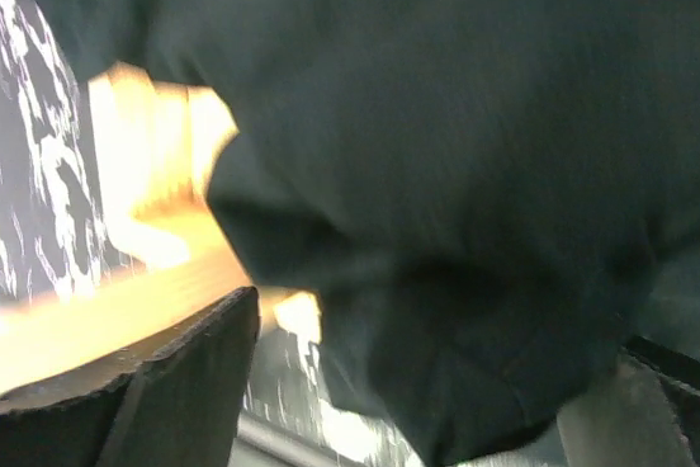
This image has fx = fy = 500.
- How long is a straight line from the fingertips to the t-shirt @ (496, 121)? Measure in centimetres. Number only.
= 6.2
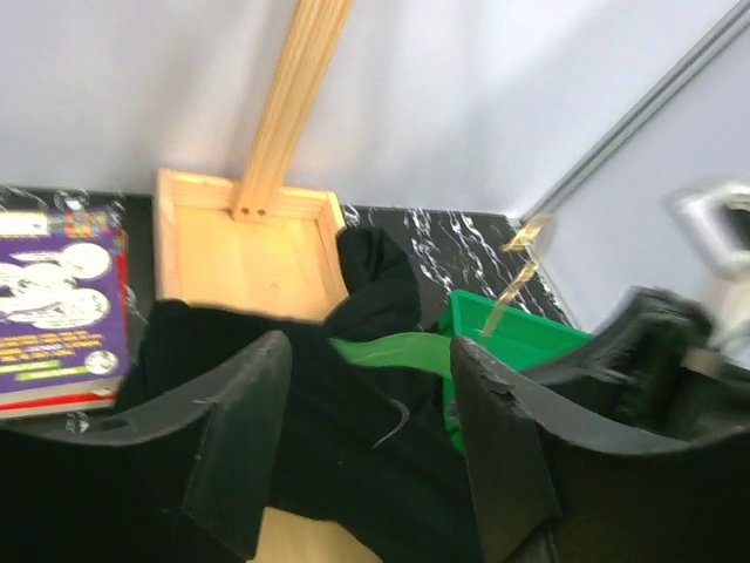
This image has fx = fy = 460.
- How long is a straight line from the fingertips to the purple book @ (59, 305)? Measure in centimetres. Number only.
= 39.8
